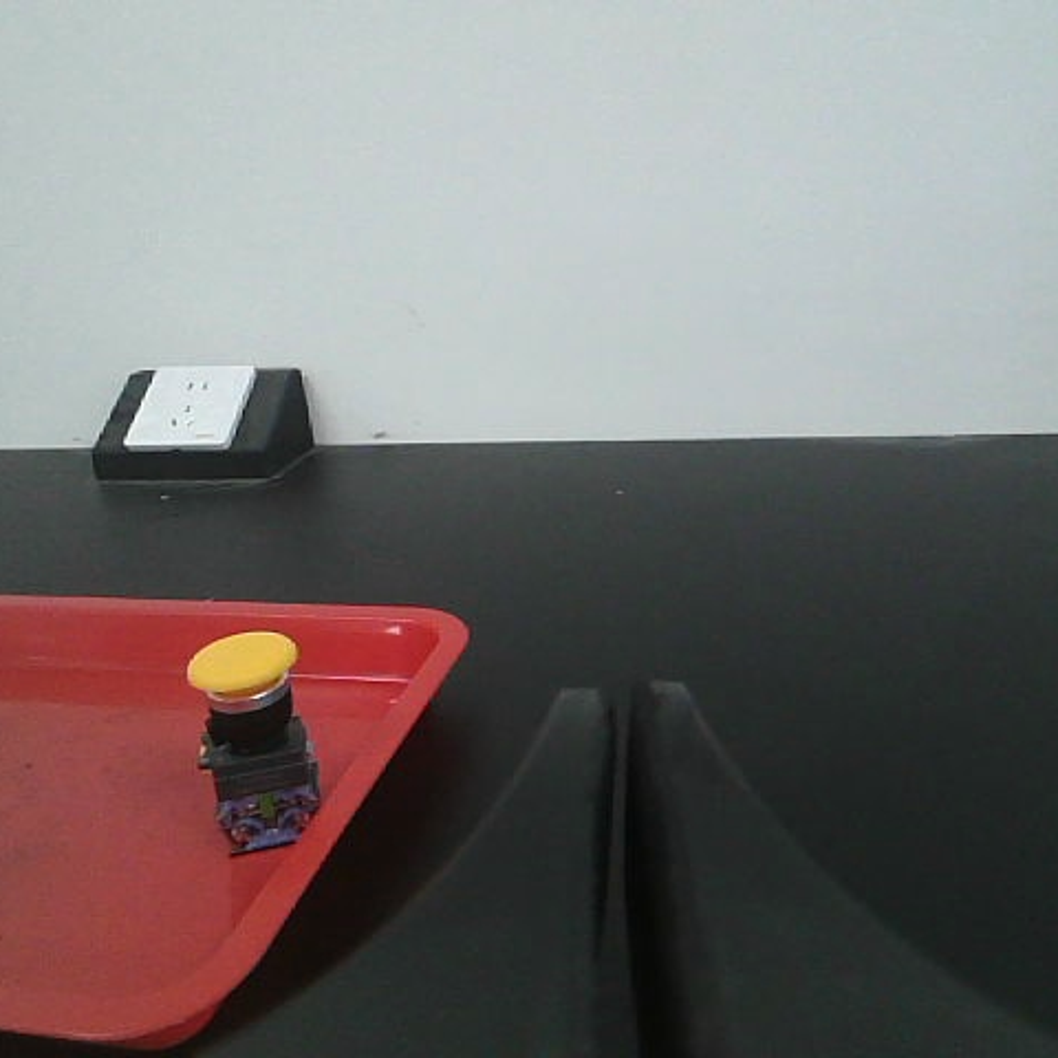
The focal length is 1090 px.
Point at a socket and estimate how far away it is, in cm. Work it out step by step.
Pixel: (197, 422)
Opposite edges: (137, 408), (243, 408)
Size in the image = 243 - 137 = 106 px
True size ≈ 8.9 cm
Depth = focal length · true size / size in the image = 1090 · 8.9 / 106 = 91.5 cm
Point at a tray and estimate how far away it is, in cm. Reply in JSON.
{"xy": [366, 752], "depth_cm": 42.2}
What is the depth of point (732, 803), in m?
0.09
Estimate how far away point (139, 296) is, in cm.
91.4
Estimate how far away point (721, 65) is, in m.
0.79
